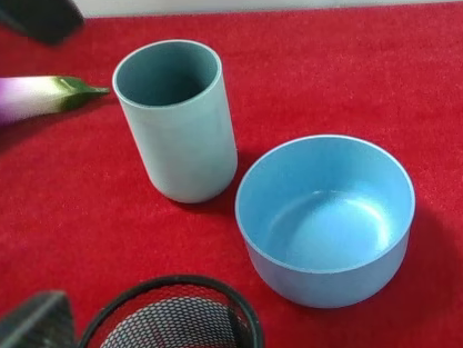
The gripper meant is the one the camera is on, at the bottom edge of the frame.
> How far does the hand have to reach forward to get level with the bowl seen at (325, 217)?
About 29.9 cm
